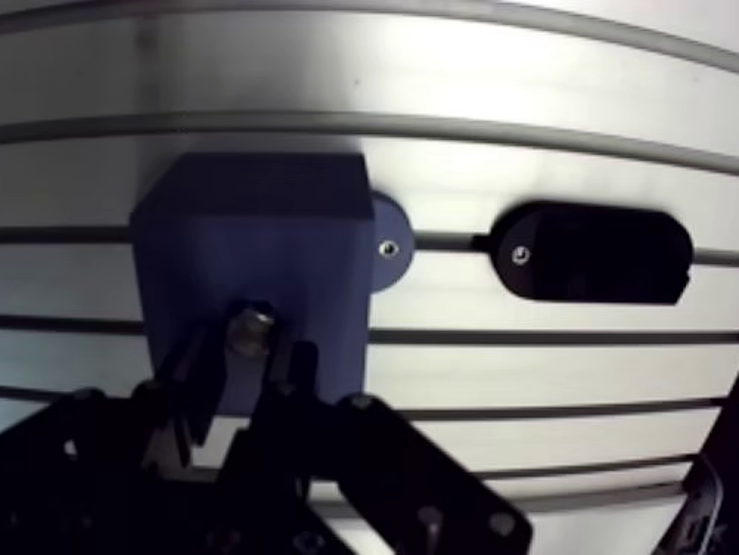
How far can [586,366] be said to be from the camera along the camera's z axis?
11.14 inches

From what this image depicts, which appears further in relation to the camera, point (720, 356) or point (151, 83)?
point (720, 356)

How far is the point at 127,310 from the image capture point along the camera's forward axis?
253 mm

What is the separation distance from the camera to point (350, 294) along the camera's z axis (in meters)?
0.174

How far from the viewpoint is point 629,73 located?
0.692 ft

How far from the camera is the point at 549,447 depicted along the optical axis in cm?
31.1

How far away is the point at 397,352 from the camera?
0.890ft

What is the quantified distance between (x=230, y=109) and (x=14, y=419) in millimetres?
231

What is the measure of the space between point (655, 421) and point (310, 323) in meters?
0.246

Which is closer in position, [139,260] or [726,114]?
[139,260]

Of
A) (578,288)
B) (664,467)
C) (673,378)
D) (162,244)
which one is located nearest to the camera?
(162,244)

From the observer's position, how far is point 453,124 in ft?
0.746

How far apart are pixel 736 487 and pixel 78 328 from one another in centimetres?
253.1

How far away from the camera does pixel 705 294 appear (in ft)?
0.873

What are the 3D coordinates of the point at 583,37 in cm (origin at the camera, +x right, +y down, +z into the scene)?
(8.8, -9.8, 20.4)

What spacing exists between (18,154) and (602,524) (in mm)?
407

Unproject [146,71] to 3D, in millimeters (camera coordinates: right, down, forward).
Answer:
(-87, -82, 201)

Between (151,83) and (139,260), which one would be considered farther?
(151,83)

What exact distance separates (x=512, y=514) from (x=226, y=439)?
9.13 inches

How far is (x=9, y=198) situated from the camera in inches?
8.70

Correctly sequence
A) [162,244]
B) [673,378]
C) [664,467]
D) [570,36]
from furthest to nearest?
[664,467] → [673,378] → [570,36] → [162,244]

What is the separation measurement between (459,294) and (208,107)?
13.7 centimetres

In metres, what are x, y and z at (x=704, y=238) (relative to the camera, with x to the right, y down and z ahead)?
(0.169, -0.021, 0.249)
